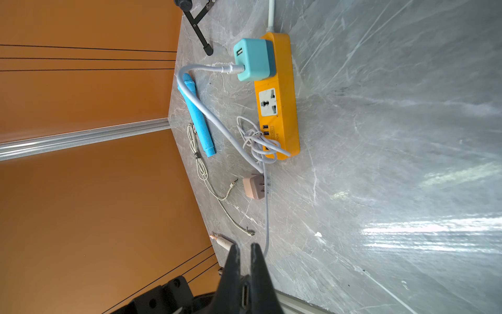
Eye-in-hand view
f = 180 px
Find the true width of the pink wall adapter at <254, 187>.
Best guess: 44 mm.

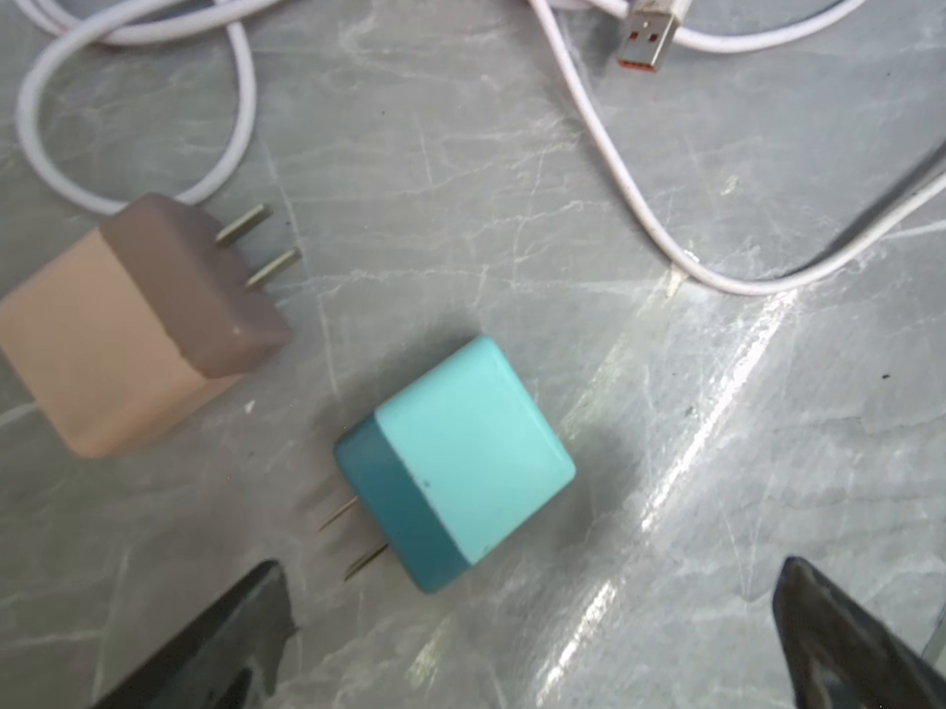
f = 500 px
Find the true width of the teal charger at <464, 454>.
Best guess: 44 mm.

